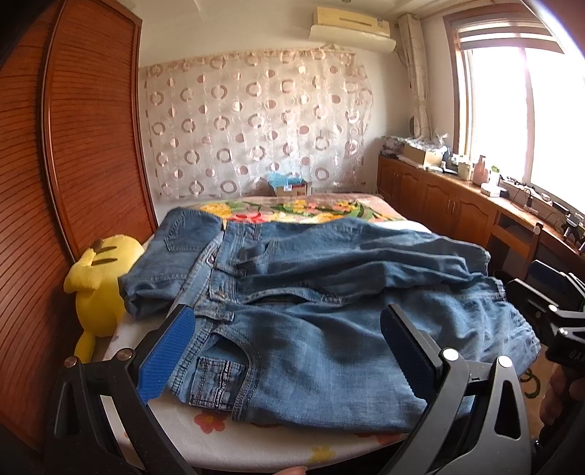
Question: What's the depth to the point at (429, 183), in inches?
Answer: 58.6 in

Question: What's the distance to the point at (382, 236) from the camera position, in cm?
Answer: 45.0 cm

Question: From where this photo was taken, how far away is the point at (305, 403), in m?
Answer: 0.178 m

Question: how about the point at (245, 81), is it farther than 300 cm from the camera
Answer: No

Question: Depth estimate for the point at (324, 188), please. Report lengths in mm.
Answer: 2179 mm

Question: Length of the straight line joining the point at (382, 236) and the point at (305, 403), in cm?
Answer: 36.9 cm

